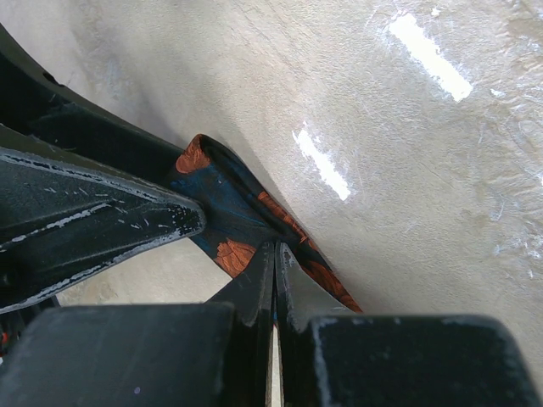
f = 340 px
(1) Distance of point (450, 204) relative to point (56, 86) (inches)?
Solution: 6.8
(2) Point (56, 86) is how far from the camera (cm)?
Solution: 14.7
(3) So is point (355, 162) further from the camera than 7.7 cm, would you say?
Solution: yes
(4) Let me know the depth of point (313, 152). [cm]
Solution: 14.6
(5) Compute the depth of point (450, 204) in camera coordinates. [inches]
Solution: 4.8
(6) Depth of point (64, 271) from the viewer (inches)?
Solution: 4.9
